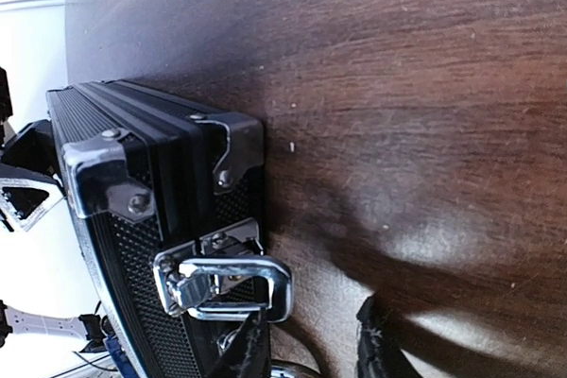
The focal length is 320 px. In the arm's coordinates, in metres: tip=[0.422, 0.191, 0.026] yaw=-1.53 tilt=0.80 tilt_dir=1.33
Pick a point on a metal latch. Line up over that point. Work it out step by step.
Metal latch: at (200, 270)
Spot straight below the gripper: (338, 306)
Gap right in the image ~ -0.023 m
Gap up in the image ~ 0.021 m
Image right, in the arm's axes = (cos(yaw), sin(yaw)) = (cos(-1.53), sin(-1.53)) = (0.041, -0.999)
Image up, in the arm's axes = (-sin(yaw), cos(yaw)) = (0.999, 0.041)
Move = gap right * image right + gap up * image up = -0.023 * (0.041, -0.999) + 0.021 * (0.999, 0.041) = (0.020, 0.024) m
Target = tip + move = (0.422, 0.191) + (0.020, 0.024) = (0.442, 0.215) m
Length of the move = sqrt(0.020**2 + 0.024**2) = 0.031 m
Already lined up (within 0.02 m)? 0.031 >= 0.02, so no
